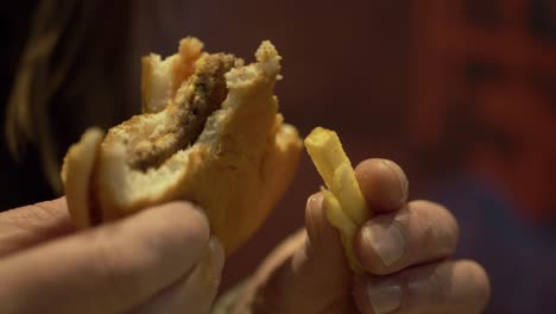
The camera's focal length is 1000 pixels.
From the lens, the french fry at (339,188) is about 327 mm away.
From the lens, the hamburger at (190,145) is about 317 mm away.
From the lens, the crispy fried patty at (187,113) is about 322 mm away.
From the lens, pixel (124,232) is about 272 mm away.
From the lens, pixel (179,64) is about 341 mm away.
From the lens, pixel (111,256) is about 267 mm away.
